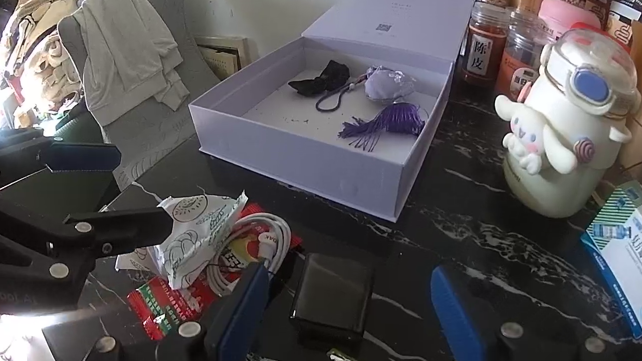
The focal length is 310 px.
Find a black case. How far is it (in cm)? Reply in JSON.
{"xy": [332, 303], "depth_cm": 16.7}
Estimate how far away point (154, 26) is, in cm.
70.4
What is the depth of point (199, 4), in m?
0.869
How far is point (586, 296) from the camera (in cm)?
19.0
